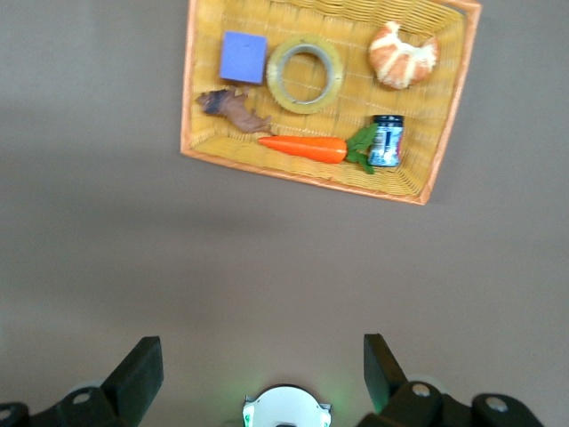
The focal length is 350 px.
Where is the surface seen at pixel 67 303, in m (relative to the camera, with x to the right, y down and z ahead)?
(-0.439, 0.178, 0.682)

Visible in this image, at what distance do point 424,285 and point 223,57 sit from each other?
0.52 m

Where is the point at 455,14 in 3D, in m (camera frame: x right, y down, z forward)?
(0.232, -0.275, 0.468)

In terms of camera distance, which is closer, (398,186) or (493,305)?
(398,186)

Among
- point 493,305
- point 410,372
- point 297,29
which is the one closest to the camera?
point 297,29

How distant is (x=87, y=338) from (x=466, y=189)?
2.583 feet

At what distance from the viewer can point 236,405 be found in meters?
0.74

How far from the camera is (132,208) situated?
24.40 inches

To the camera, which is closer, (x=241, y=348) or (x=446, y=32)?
(x=446, y=32)

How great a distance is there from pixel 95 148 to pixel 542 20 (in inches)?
29.06

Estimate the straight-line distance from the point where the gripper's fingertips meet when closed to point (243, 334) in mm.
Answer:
557

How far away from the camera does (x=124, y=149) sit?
59.1 centimetres

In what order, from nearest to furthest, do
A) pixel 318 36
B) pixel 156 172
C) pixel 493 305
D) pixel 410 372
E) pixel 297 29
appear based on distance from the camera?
pixel 318 36
pixel 297 29
pixel 156 172
pixel 493 305
pixel 410 372

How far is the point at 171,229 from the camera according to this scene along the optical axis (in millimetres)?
628

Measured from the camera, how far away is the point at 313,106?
51.2cm

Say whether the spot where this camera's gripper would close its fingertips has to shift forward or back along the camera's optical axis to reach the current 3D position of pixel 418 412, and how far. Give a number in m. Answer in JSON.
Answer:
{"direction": "back", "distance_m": 0.070}

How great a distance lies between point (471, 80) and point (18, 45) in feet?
2.39

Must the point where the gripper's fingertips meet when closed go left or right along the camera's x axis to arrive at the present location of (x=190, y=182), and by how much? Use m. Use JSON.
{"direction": "left", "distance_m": 0.157}

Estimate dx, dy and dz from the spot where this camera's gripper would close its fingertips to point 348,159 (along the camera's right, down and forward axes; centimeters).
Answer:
(10.7, -14.7, 37.9)

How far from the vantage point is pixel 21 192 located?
2.036 ft

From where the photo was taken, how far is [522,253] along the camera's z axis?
24.13 inches

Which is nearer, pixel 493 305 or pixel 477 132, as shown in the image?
pixel 477 132

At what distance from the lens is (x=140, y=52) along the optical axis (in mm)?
546

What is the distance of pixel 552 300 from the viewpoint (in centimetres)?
63.5

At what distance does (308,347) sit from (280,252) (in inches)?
8.35

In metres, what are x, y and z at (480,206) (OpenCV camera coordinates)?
(0.336, -0.014, 0.592)

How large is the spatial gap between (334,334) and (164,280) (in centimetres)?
34.8
